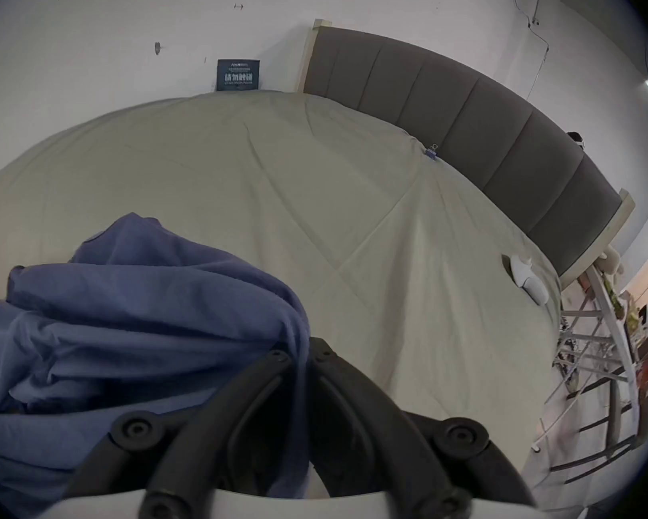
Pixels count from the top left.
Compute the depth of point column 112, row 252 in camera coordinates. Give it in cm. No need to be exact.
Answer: 11 cm
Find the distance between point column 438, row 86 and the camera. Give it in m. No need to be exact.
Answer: 0.44 m
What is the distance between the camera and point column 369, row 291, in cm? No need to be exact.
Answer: 22 cm
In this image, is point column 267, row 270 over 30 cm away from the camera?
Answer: no
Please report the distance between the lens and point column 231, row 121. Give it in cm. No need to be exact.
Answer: 39 cm
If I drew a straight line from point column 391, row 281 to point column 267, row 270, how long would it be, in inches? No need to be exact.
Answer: 5 in
